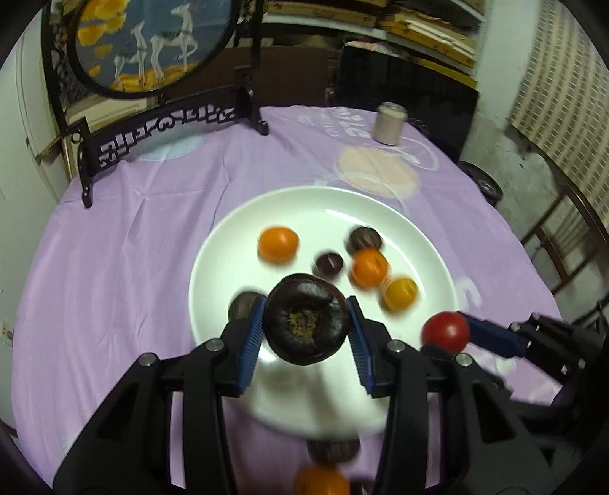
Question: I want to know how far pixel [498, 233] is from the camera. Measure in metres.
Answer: Depth: 0.316 metres.

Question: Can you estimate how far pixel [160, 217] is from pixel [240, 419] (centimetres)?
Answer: Close to 25.3 centimetres.

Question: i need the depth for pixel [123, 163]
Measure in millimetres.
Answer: Maybe 322 millimetres.

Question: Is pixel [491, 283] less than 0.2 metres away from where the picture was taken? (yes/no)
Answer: no

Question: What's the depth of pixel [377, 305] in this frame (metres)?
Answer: Roughly 0.219 metres.

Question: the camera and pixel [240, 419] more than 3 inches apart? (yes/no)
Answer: yes

